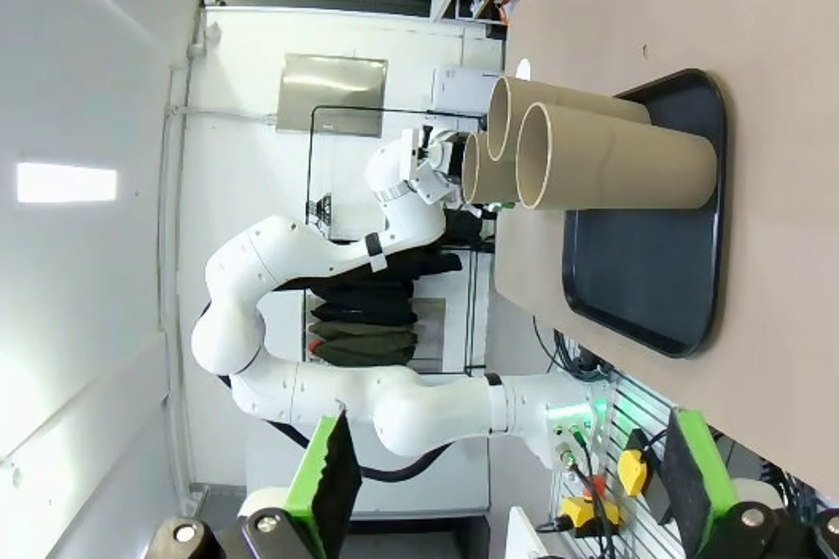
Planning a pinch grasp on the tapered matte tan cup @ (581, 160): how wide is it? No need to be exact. 7 centimeters
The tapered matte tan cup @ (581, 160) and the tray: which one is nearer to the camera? the tapered matte tan cup
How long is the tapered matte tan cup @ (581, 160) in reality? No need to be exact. 17 centimeters
